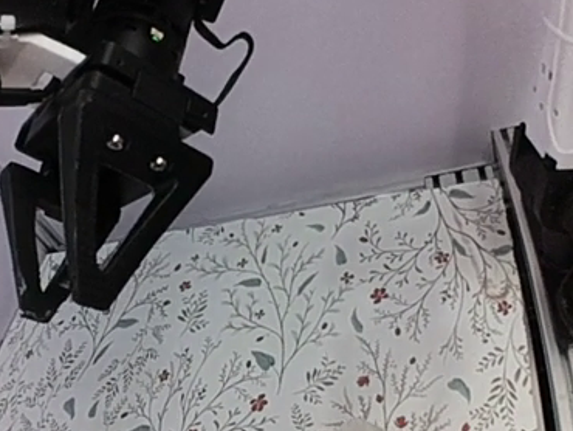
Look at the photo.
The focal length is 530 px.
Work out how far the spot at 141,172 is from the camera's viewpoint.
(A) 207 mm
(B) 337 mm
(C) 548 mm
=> (A)
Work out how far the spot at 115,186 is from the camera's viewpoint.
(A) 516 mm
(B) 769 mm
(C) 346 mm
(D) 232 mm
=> (D)
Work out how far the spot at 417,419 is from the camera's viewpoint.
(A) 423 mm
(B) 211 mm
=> (A)
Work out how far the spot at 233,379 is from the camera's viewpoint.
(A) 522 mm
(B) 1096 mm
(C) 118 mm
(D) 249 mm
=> (A)
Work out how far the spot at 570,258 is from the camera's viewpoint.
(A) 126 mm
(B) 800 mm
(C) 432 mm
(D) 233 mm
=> (C)
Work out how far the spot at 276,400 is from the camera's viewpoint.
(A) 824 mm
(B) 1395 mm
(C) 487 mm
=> (C)
